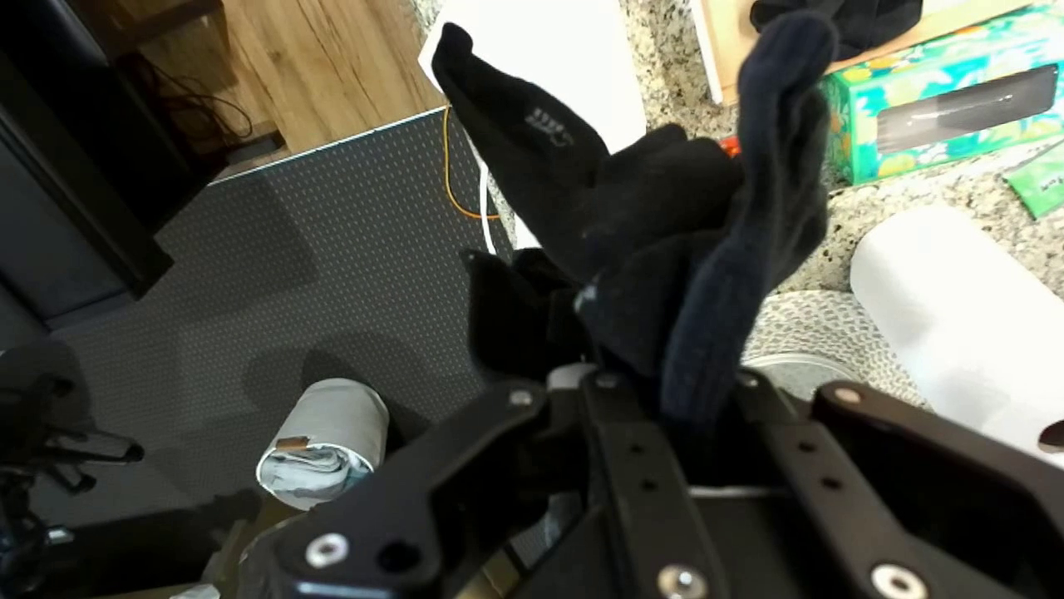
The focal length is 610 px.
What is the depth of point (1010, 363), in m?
0.510
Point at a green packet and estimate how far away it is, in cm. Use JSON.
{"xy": [1036, 177], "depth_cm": 67.1}
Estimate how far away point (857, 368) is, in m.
0.845
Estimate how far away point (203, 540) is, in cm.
293.2
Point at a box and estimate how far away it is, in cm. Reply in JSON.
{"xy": [954, 98], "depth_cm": 65.0}
